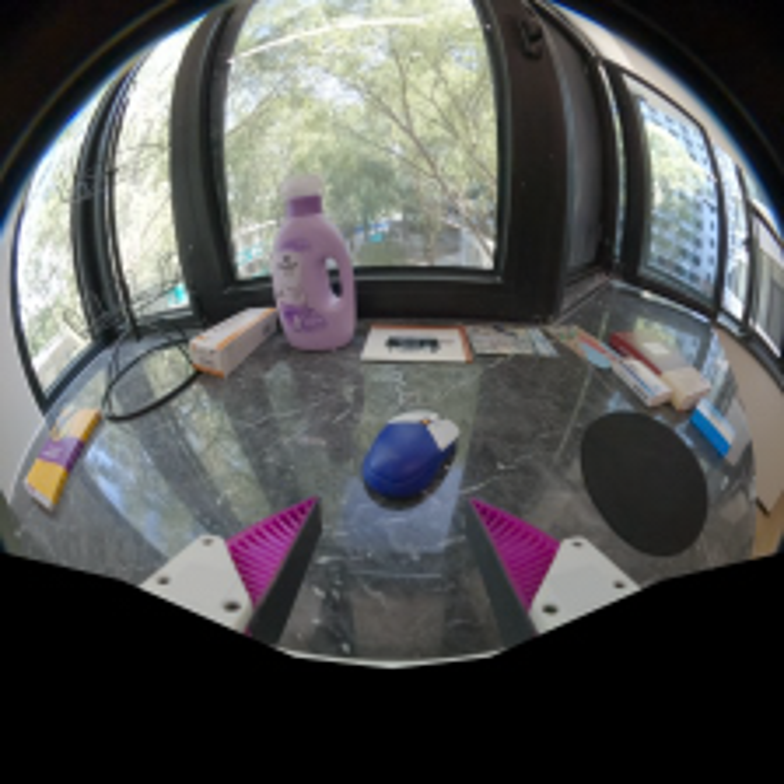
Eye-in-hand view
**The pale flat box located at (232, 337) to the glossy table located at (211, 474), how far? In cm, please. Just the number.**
23.5

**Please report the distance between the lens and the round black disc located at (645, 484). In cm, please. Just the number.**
23.1

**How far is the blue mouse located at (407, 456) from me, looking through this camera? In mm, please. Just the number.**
252

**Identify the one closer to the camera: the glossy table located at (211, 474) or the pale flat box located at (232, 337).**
glossy table

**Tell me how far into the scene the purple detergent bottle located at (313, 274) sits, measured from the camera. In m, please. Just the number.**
0.406

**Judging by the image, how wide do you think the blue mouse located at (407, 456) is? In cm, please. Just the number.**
6.5

